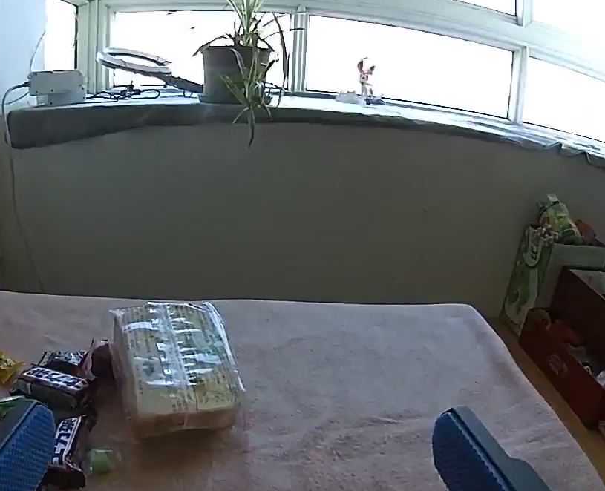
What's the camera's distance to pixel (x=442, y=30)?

Looks like 59.8 in.

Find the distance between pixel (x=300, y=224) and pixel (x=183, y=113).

Just about 12.2 in.

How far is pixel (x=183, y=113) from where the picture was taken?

31.7 in, roughly.

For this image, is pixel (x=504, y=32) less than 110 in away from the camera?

yes

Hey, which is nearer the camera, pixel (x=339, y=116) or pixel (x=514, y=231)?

It's pixel (x=339, y=116).

